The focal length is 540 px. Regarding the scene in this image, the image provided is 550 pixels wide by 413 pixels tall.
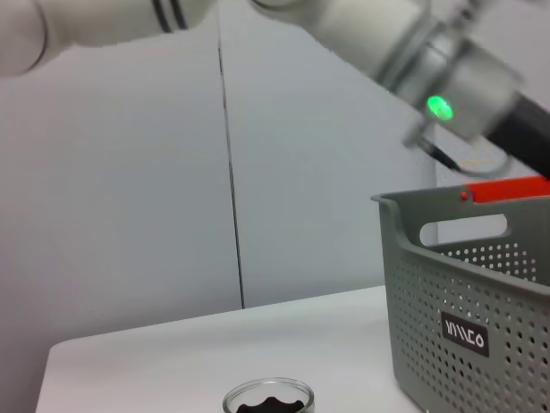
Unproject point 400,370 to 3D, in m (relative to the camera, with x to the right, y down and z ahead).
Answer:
(0.124, 0.163, 0.540)

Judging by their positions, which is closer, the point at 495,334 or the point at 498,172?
the point at 495,334

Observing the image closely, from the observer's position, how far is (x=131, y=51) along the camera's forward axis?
32.27 inches

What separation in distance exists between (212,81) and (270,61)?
0.099 m

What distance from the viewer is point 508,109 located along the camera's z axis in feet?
1.359

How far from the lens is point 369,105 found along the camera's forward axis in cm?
91.2

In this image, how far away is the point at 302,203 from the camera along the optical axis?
3.016 feet

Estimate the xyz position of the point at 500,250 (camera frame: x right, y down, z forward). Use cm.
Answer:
(25.6, 5.0, 61.8)

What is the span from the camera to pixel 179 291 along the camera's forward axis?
2.936ft

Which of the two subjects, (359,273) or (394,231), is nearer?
(394,231)

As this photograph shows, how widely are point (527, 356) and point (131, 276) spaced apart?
25.60 inches

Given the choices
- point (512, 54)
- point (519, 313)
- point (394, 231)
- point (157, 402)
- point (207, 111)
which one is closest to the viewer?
point (519, 313)

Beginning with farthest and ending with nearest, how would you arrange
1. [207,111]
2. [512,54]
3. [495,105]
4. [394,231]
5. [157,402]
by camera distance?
[207,111]
[512,54]
[157,402]
[394,231]
[495,105]

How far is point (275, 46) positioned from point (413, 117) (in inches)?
10.54

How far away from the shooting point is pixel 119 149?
838 mm

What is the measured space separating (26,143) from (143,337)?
332 mm

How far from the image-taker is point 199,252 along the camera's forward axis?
35.17 inches

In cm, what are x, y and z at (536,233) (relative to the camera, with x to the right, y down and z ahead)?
(29.8, 3.1, 62.2)

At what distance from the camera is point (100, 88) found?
819 mm

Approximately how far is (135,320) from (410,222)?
50.1 centimetres

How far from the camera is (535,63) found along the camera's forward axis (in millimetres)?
697

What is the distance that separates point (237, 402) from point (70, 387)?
0.256 metres
